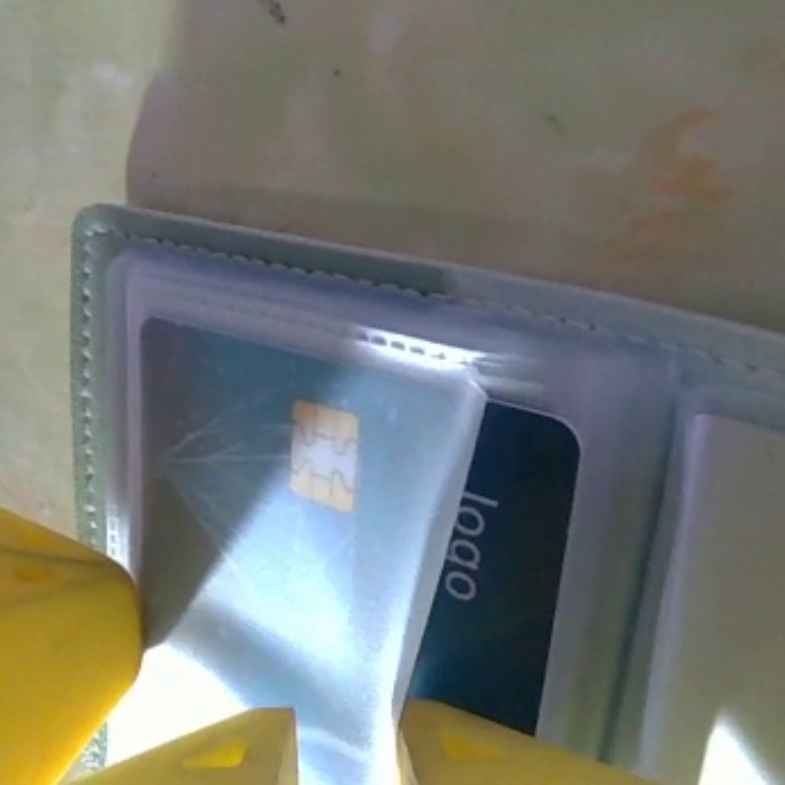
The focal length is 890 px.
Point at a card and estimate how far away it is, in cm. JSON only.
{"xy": [490, 624], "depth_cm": 8.5}
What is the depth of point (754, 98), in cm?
7.2
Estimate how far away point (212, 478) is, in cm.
10.5
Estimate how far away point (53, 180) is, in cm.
13.3
